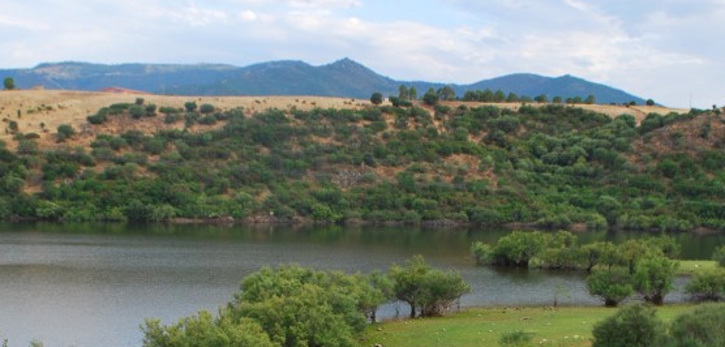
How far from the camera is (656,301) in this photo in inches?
1845

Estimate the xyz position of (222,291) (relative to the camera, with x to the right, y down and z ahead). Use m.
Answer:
(-7.56, 6.35, 44.52)

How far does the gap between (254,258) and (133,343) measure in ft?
82.8

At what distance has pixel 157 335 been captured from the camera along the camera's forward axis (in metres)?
26.7

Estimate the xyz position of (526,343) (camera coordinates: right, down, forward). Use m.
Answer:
(4.29, 4.47, 21.96)

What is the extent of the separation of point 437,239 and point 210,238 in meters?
20.7

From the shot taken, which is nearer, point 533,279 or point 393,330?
point 393,330

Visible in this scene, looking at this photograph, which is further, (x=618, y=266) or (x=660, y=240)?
(x=660, y=240)

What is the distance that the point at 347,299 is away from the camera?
110 ft

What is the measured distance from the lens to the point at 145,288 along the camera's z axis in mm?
44353

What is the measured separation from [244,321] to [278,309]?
3.17 meters

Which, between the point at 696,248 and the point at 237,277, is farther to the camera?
the point at 696,248

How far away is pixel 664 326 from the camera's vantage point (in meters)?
27.7

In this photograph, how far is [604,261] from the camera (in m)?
54.4

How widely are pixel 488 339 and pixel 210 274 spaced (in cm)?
2199

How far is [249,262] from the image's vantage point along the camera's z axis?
55.8 m

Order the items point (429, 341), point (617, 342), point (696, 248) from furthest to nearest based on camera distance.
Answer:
point (696, 248) → point (429, 341) → point (617, 342)

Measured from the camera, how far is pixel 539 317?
130 ft

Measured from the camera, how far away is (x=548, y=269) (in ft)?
198

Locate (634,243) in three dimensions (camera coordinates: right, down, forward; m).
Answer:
(17.76, 4.56, 54.73)

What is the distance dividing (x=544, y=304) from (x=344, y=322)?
17502 mm

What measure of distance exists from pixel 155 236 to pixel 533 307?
37.2 meters

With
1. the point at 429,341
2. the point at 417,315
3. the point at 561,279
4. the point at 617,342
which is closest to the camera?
the point at 617,342
